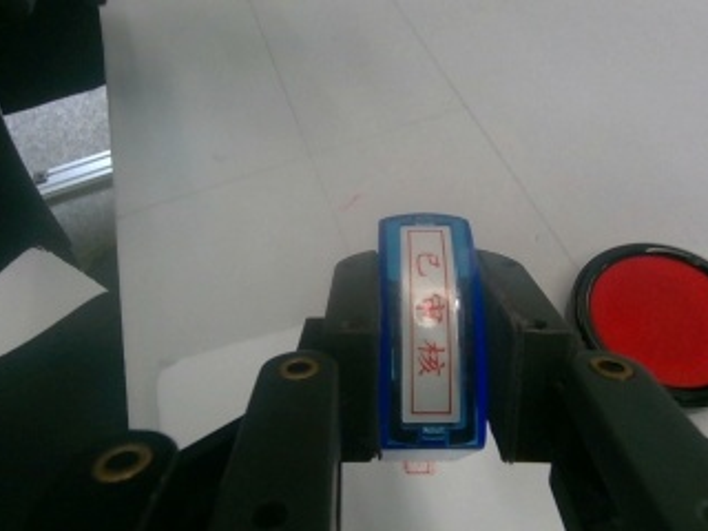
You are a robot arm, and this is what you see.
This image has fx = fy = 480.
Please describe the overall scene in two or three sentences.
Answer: A dark two-fingered gripper holds an upright object above a pale tabletop marked with faint lines. A round pad rests on the table to the right, and pale sheets are visible near the lower part of the view. Dark material and a patch of grey floor can be seen beyond the table's left edge.
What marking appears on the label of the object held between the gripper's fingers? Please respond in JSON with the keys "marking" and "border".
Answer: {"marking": "red Chinese characters", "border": "thin red rectangular outline"}
Which of these two is further from the camera: the blue stamp at x=430, y=337, the surface at x=602, y=202?
Answer: The surface at x=602, y=202.
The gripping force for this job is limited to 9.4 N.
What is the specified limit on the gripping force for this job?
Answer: 9.4 N
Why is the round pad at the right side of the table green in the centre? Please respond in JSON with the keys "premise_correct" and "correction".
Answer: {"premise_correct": false, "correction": "The centre of the round pad is red, not green, and it is surrounded by a black rim."}
